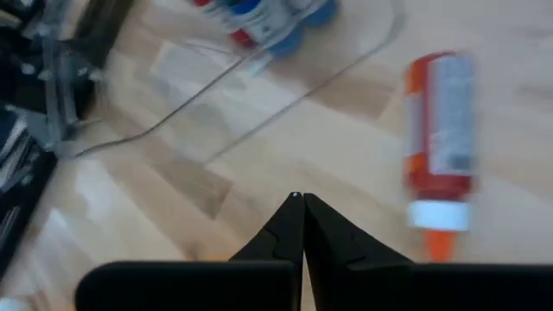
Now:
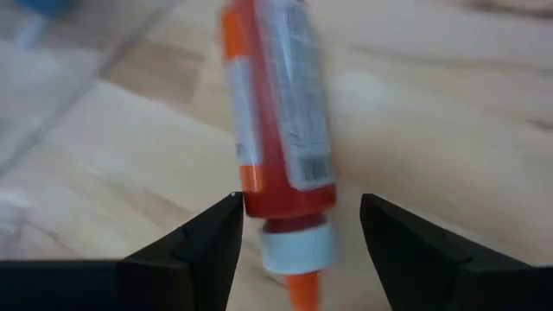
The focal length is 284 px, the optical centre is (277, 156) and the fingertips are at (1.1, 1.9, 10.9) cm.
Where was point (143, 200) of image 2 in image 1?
[322, 179]
